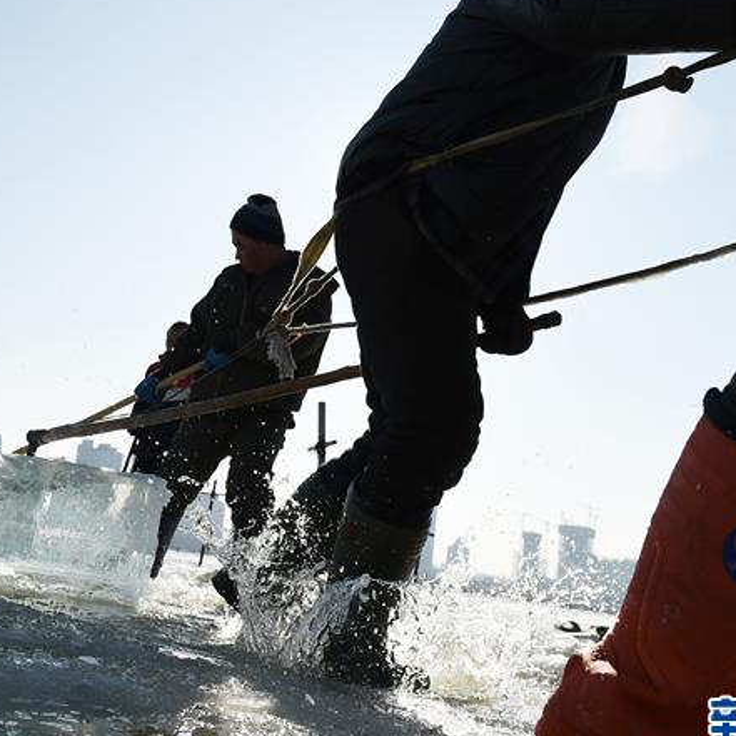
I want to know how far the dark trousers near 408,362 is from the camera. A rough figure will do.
2.3 m
